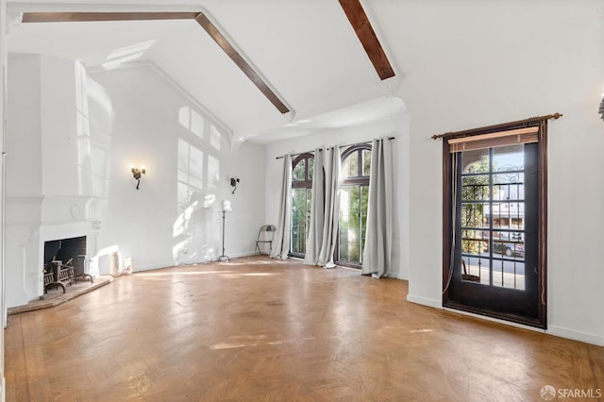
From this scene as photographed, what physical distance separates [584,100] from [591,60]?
0.38 meters

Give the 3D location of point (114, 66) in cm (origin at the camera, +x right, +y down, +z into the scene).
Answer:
(-338, -243, 549)

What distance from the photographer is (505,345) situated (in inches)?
116

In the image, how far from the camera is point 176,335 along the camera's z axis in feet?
10.3

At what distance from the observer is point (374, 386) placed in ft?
7.46

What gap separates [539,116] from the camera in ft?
10.7

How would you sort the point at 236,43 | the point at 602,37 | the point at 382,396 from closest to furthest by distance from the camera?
the point at 382,396, the point at 602,37, the point at 236,43

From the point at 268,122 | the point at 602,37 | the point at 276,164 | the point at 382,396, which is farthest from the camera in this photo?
the point at 276,164

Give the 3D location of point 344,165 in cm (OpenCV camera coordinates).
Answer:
(95, -78, 673)

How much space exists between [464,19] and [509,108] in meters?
1.13

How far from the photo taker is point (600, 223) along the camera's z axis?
9.70 ft

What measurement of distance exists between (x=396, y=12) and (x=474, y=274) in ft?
11.0

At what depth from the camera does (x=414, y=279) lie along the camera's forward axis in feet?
14.0

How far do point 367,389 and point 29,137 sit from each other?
4986 millimetres

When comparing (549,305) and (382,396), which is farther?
(549,305)

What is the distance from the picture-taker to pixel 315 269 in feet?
21.0

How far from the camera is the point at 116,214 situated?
223 inches

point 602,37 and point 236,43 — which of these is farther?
point 236,43

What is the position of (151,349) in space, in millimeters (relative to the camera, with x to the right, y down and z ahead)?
(-1402, 1384, 2834)

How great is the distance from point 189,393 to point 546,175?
394 centimetres

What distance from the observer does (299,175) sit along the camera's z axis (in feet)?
25.4

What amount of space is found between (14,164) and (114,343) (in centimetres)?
279
